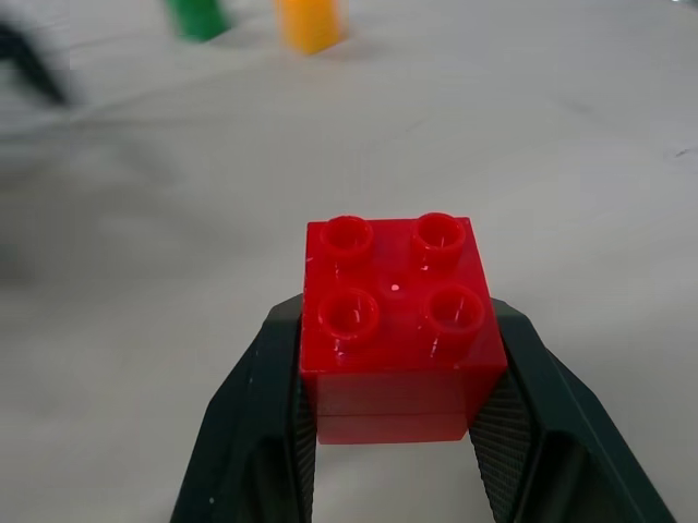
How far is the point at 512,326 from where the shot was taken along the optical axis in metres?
0.073

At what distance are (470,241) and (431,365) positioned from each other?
2.6 centimetres

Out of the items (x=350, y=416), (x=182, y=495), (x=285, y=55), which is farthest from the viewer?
(x=285, y=55)

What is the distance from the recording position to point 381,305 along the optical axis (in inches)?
2.79

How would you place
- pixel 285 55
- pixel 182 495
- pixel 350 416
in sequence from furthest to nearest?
pixel 285 55 > pixel 350 416 > pixel 182 495

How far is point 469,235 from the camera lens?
0.261 feet

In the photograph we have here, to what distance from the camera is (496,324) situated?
6.9 cm

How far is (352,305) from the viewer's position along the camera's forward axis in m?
0.068

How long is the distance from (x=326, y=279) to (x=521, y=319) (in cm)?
3.5

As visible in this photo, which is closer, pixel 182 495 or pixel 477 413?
pixel 182 495

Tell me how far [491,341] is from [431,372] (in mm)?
11

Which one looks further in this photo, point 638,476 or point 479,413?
point 479,413

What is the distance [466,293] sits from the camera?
0.066m

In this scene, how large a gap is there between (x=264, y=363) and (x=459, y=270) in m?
0.036

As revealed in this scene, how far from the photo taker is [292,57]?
1.015ft

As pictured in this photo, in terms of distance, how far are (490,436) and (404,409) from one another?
1.5 centimetres

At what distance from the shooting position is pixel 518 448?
0.062 m

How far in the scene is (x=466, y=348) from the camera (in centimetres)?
6.6

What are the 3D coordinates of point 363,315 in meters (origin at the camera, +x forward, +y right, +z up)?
(0.068, 0.003, -0.009)

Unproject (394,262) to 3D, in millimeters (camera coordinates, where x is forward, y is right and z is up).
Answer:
(76, 9, 0)

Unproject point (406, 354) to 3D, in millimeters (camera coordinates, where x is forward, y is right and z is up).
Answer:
(66, 10, -14)

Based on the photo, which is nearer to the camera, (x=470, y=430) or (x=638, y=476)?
(x=638, y=476)

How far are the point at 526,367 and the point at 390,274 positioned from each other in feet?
0.085
